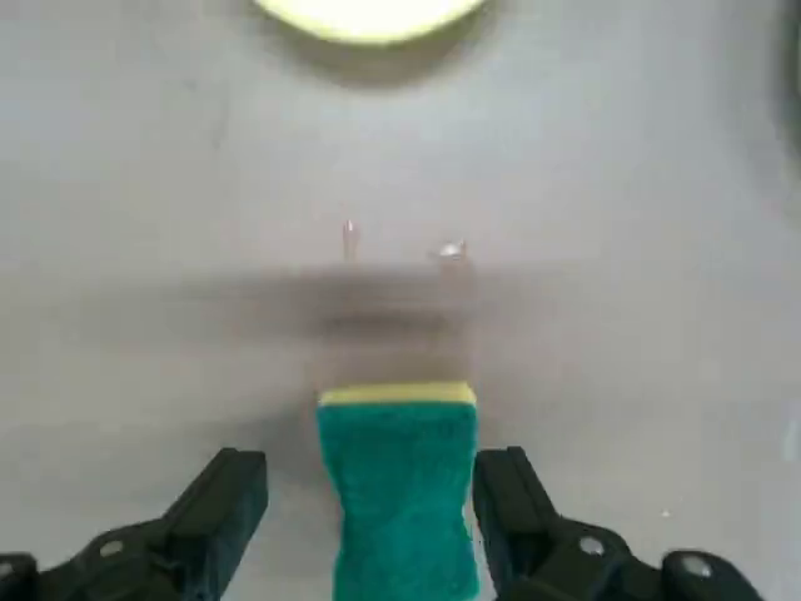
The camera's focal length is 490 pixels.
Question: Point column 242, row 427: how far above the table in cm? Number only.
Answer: 0.0

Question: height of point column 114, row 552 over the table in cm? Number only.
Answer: 14.0

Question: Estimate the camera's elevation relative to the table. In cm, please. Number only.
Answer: 21.7

